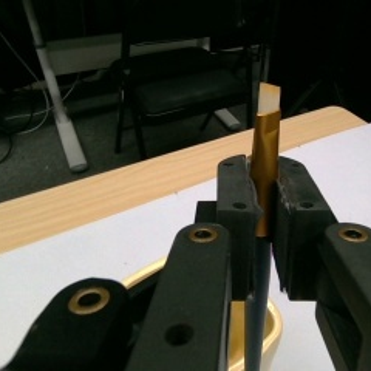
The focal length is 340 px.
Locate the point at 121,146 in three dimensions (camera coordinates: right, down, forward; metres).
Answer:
(-0.289, -0.183, 1.621)

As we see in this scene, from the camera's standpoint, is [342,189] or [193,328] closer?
[193,328]

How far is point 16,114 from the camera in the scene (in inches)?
72.52

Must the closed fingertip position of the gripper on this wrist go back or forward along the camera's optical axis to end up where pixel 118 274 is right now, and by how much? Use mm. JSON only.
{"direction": "forward", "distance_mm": 240}

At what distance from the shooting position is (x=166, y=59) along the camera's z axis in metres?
1.246

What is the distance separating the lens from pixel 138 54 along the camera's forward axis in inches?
50.47

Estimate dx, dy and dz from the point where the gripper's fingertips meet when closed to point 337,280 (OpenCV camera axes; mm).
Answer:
(9, 24, -42)

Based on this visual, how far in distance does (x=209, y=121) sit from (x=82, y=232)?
1.386 meters

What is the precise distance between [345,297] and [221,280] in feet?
0.081

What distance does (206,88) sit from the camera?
112.3 centimetres

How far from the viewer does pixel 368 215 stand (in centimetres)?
38.7

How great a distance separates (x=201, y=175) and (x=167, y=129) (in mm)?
1238

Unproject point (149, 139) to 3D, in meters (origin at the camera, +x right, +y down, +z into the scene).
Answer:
(-0.164, -0.215, 1.626)

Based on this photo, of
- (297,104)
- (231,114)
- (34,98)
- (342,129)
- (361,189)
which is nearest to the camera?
(361,189)

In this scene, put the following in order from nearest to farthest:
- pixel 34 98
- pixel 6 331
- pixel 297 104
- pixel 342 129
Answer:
pixel 6 331
pixel 342 129
pixel 297 104
pixel 34 98

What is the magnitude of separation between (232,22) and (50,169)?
97.2 cm

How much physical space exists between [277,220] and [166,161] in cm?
42.2

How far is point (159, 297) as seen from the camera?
5.7 centimetres

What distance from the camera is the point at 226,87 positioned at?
3.715 ft

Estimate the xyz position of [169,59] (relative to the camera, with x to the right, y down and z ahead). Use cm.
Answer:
(-5.5, -46.1, 124.8)

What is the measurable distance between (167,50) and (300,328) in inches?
49.13

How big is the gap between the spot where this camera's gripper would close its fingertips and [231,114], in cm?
165.8

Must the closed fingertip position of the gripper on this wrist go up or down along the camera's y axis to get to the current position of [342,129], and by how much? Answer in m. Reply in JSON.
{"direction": "up", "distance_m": 0.097}

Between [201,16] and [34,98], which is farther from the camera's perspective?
[34,98]

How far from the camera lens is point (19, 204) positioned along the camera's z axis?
1.484ft

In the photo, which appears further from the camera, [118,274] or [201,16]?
[201,16]

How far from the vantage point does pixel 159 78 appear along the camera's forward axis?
3.826 ft
